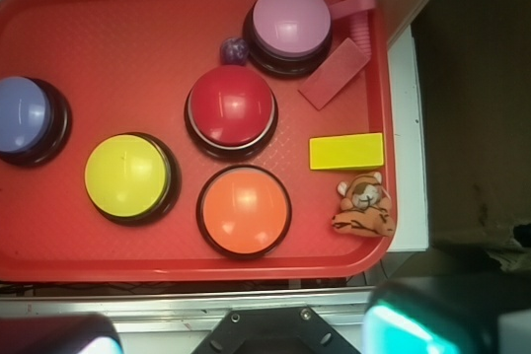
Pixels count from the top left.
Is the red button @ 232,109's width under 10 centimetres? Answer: Yes.
